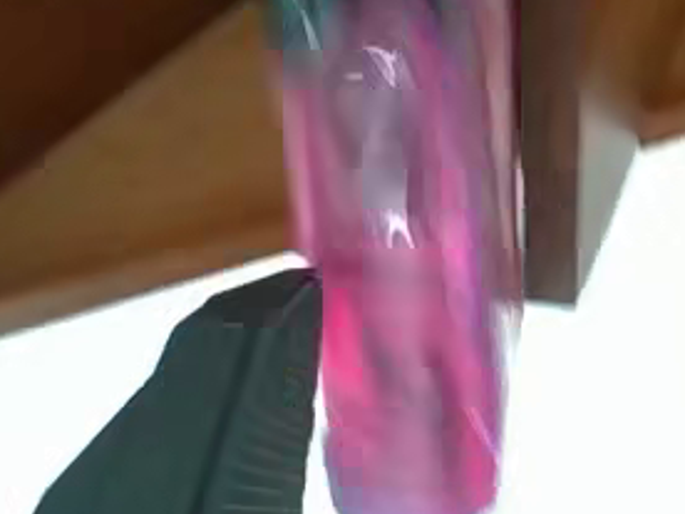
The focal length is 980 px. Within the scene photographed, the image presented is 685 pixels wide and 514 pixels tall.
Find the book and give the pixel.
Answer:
[380,108]

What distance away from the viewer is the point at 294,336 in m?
0.092

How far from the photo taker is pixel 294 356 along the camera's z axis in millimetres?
92

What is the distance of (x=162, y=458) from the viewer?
2.83 inches

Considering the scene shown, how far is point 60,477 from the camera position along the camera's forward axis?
0.245ft

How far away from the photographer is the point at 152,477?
7.0cm
